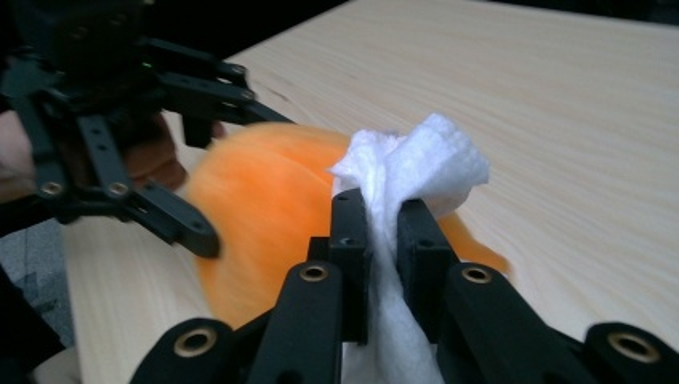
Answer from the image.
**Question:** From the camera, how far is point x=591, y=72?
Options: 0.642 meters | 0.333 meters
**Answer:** 0.333 meters

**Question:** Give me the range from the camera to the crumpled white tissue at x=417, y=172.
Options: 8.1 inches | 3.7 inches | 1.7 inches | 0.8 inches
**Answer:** 3.7 inches

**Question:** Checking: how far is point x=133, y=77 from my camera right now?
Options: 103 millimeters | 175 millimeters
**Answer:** 175 millimeters

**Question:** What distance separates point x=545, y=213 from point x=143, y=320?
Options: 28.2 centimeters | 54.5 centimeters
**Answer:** 28.2 centimeters

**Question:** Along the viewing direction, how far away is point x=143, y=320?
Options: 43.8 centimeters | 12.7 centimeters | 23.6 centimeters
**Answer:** 23.6 centimeters

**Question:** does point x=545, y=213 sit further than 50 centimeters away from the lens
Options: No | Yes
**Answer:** No

